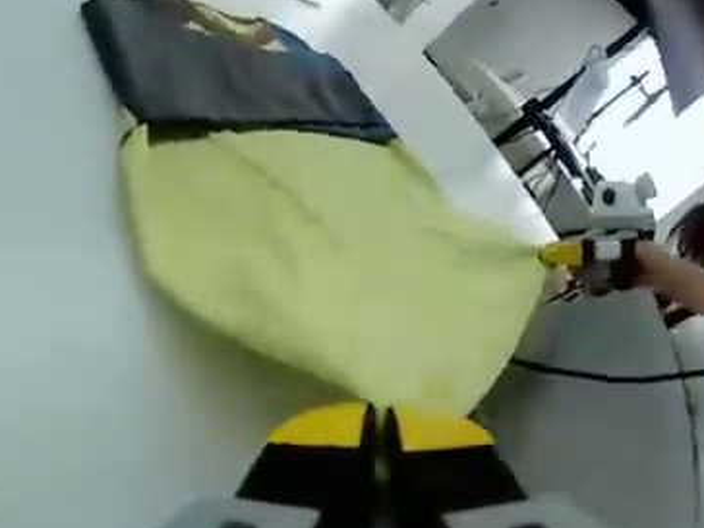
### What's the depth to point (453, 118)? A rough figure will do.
772 mm

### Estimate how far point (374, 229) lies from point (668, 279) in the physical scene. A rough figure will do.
397 mm

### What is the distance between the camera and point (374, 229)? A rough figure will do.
327 mm

